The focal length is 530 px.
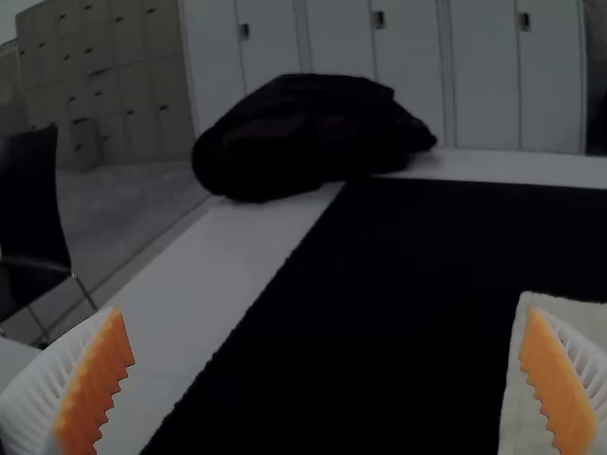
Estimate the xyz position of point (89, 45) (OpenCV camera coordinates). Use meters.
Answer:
(-2.090, -1.653, 3.779)

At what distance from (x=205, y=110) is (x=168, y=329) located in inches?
140.12

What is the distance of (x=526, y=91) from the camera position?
3.122m

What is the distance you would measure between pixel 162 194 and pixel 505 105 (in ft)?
7.938

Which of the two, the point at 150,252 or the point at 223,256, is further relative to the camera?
the point at 150,252

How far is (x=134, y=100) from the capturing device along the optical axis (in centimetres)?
392.2

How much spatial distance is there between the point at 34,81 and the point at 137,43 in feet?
4.549

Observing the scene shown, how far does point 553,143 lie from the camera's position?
127.12 inches

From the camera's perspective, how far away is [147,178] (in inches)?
153.09

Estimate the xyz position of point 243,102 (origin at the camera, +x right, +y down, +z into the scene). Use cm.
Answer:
(-17.6, -26.9, 100.9)

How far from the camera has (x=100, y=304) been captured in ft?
7.079

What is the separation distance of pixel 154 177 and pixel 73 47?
5.002 feet

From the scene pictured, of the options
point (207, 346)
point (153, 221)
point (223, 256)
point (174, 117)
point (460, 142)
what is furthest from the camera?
point (174, 117)

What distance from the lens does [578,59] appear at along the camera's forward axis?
9.517 ft

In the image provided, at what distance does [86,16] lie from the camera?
11.995ft

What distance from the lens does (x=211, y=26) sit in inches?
137.54

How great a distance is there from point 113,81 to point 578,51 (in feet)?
11.859

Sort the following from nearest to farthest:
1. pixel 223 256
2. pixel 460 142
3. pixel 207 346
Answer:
pixel 207 346
pixel 223 256
pixel 460 142

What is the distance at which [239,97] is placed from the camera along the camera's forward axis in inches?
146.36

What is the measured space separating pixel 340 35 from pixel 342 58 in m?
0.165

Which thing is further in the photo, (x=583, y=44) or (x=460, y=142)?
(x=460, y=142)

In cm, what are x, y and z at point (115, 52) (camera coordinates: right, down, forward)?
(-180.0, -153.7, 376.0)

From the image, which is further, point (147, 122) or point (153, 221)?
point (147, 122)
